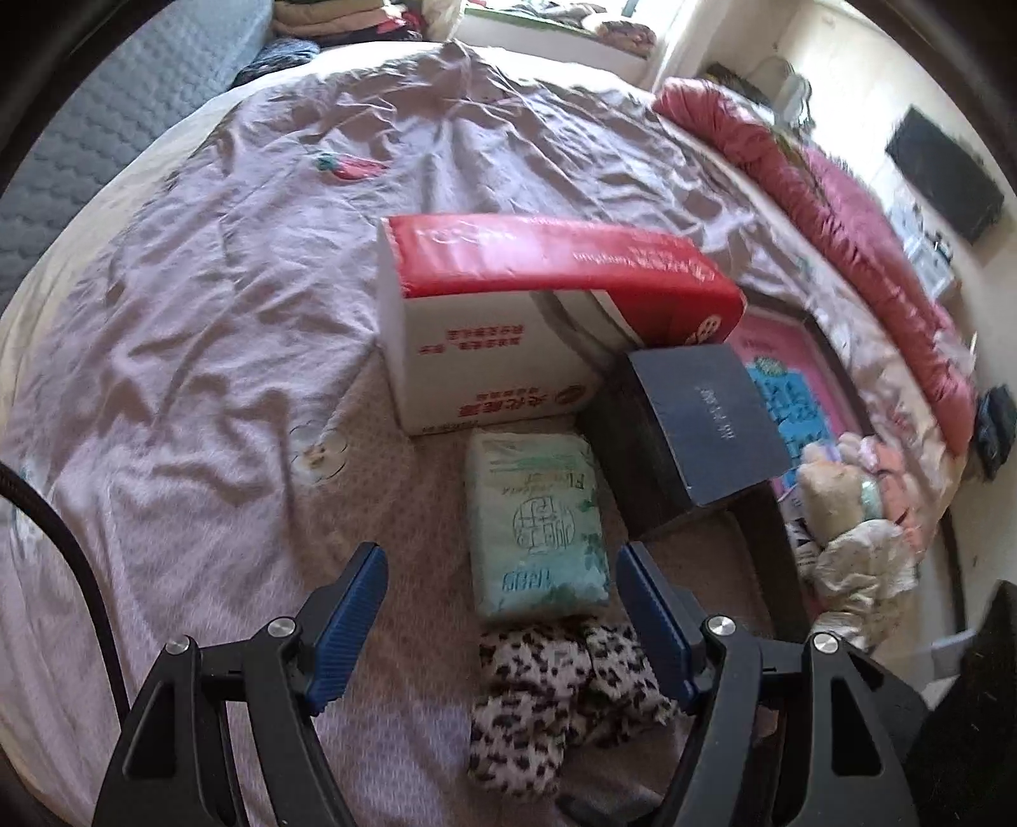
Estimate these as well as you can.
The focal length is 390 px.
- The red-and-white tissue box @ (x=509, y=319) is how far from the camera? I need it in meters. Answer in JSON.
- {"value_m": 0.133}
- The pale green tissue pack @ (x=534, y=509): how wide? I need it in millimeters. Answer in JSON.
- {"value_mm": 52}
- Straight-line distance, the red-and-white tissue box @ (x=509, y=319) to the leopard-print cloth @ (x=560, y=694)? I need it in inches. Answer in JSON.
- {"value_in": 5.2}
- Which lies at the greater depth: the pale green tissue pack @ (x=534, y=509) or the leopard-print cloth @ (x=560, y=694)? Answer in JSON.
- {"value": "pale green tissue pack"}
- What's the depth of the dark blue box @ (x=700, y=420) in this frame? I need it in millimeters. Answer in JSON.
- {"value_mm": 151}
